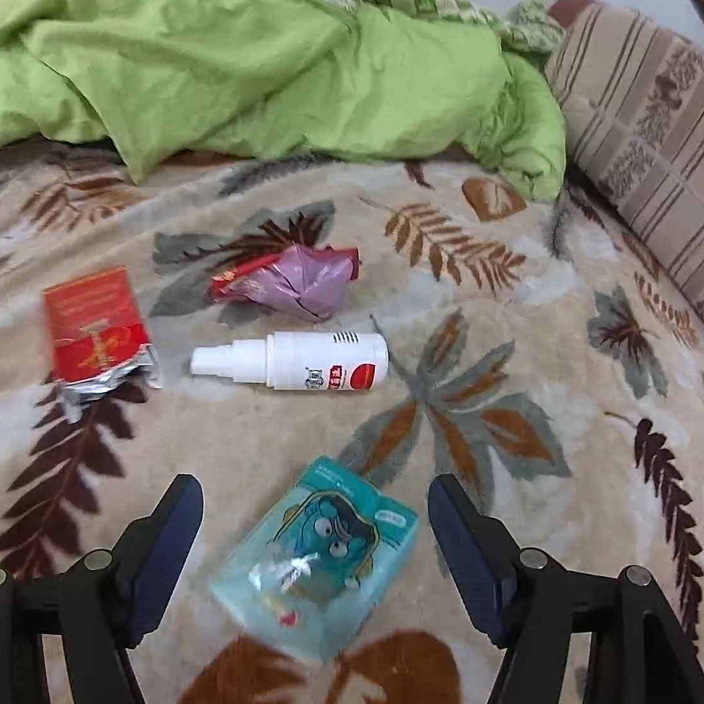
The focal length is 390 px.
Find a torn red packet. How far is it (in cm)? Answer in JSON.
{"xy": [96, 330], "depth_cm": 17.8}
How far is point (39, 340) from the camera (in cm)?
18.6
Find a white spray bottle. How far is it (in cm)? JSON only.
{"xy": [299, 361], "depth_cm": 18.8}
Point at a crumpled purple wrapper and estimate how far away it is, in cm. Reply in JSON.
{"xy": [299, 282], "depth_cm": 20.6}
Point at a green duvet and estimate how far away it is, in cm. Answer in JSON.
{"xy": [204, 63], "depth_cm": 28.0}
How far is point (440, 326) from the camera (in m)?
0.25
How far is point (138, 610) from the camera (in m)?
0.06
